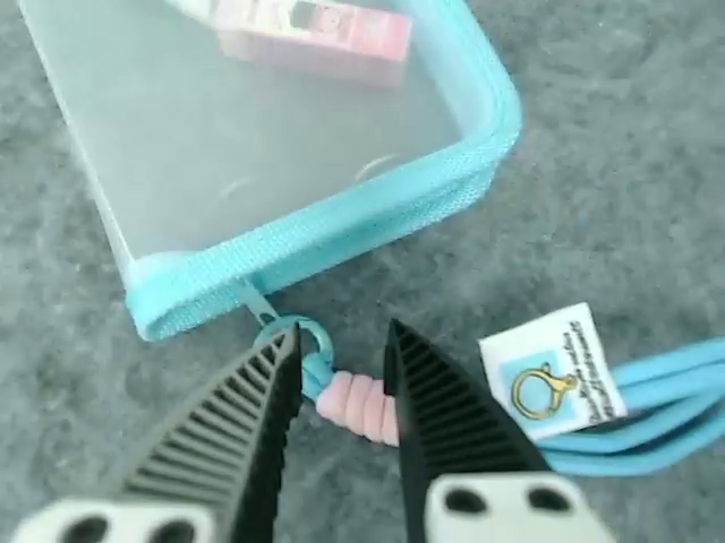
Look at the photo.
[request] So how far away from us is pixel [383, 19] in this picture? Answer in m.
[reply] Approximately 0.161 metres.
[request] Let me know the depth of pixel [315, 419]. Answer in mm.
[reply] Maybe 143 millimetres.
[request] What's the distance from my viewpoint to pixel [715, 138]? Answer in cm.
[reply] Pixel [715, 138] sits about 17.0 centimetres away.
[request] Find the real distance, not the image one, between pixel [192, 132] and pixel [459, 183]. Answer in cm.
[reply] Just about 8.7 centimetres.
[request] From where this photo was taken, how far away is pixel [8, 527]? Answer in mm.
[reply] It's about 134 millimetres away.
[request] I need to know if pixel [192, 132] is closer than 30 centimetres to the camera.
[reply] yes
